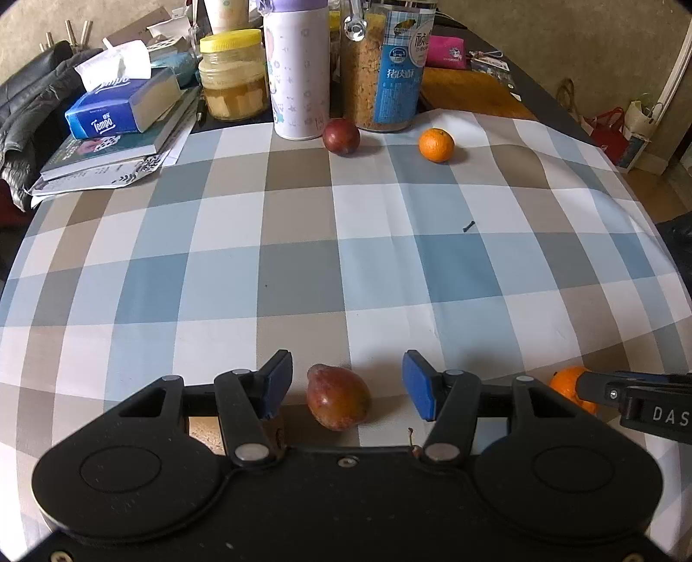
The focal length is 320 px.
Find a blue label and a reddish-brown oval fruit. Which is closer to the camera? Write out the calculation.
Blue label: pixel (385, 74), depth ≈ 27.6 cm
Reddish-brown oval fruit: pixel (338, 402), depth ≈ 17.0 cm
Depths: 17.0 < 27.6
Closer: reddish-brown oval fruit
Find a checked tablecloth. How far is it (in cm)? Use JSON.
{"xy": [303, 268], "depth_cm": 24.7}
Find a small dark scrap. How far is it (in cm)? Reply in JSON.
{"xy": [469, 226], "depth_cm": 27.6}
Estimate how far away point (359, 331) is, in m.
0.223
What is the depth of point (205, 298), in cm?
23.1
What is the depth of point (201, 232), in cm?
26.3
